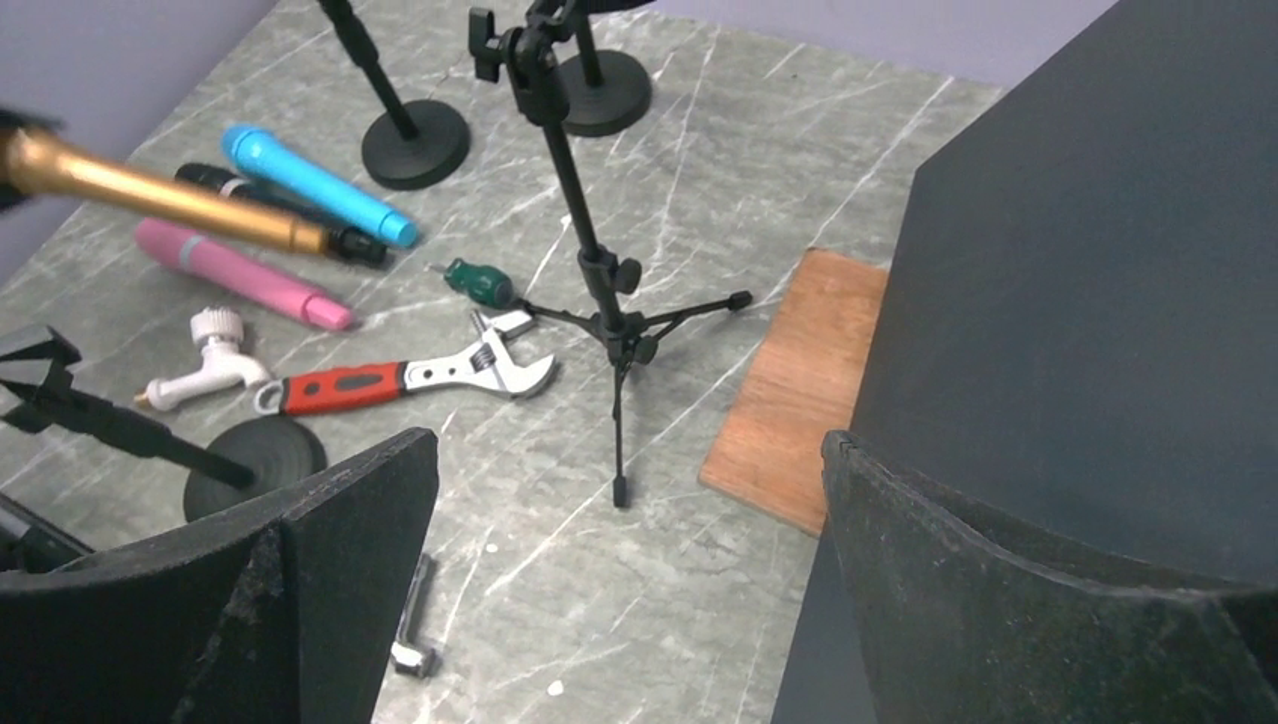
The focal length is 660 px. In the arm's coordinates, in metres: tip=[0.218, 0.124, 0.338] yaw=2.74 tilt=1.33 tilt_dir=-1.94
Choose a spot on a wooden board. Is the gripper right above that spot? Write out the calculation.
Wooden board: pixel (801, 385)
Going straight down, the gripper lands at: (702, 602)
Gap right in the picture: about 0.079 m
Gap up in the picture: about 0.153 m
Picture right, in the arm's axes = (cos(yaw), sin(yaw)) = (cos(2.74), sin(2.74)) = (-0.920, 0.391)
Picture up, in the arm's axes = (-sin(yaw), cos(yaw)) = (-0.391, -0.920)
Move = gap right * picture right + gap up * picture up = 0.079 * (-0.920, 0.391) + 0.153 * (-0.391, -0.920) = (-0.133, -0.110) m
Goal = tip + move = (0.218, 0.124) + (-0.133, -0.110) = (0.085, 0.014) m
Distance to move = sqrt((-0.133)^2 + (-0.110)^2) = 0.173 m
Lined up (within 0.02 m)? 0.173 >= 0.02, so no
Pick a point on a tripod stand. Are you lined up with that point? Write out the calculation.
Tripod stand: pixel (520, 52)
Going straight down, the gripper lands at: (702, 602)
Gap right in the picture: about -0.050 m
Gap up in the picture: about 0.172 m
Picture right, in the arm's axes = (cos(yaw), sin(yaw)) = (cos(2.74), sin(2.74)) = (-0.920, 0.391)
Picture up, in the arm's axes = (-sin(yaw), cos(yaw)) = (-0.391, -0.920)
Move = gap right * picture right + gap up * picture up = -0.050 * (-0.920, 0.391) + 0.172 * (-0.391, -0.920) = (-0.021, -0.178) m
Goal = tip + move = (0.218, 0.124) + (-0.021, -0.178) = (0.197, -0.054) m
Distance to move = sqrt((-0.021)^2 + (-0.178)^2) = 0.179 m
Lined up (within 0.02 m)? 0.179 >= 0.02, so no
